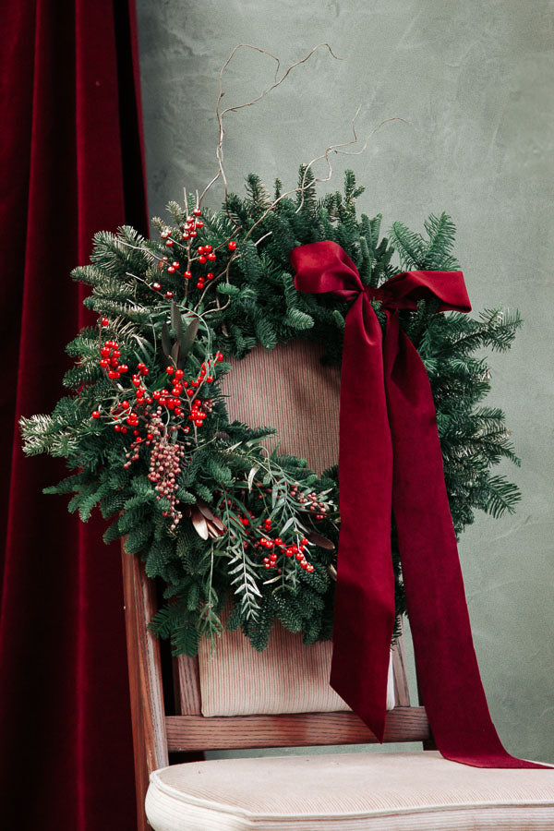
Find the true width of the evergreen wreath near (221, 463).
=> roughly 0.58 m
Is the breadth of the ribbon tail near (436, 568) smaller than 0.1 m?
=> yes
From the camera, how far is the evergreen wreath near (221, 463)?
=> It's roughly 1.27 m from the lens.
